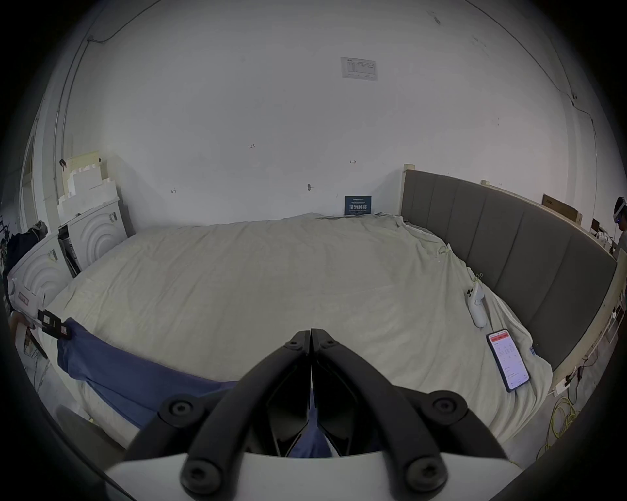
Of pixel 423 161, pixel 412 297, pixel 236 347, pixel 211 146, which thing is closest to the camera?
pixel 236 347

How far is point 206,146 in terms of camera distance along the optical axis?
934mm

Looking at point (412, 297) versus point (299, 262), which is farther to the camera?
point (299, 262)

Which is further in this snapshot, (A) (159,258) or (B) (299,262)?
(A) (159,258)

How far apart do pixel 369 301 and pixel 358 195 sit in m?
0.85

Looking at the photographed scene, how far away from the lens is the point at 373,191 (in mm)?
1116

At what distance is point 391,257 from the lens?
2.014 ft

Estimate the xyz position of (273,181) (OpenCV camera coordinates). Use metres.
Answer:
(-0.249, -0.428, 1.071)

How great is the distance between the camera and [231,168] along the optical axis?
101.5 cm

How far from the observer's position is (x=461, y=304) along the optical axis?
0.39 metres

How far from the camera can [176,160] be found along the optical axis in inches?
37.35

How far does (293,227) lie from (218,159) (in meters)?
0.68

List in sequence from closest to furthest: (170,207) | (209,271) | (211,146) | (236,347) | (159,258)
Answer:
(236,347) < (209,271) < (159,258) < (211,146) < (170,207)

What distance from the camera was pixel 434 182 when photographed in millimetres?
692

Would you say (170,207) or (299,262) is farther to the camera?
(170,207)

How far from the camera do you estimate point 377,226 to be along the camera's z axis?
35.04 inches

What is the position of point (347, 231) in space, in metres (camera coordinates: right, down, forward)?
(0.156, -0.089, 0.844)

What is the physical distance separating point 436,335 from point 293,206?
1025 mm

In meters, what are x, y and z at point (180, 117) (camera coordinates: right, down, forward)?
(-0.892, -0.889, 0.809)

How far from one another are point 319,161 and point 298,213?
355 mm

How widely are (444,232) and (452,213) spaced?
0.296 ft

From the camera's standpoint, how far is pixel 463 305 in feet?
1.25

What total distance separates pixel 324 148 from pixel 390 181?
0.47 m
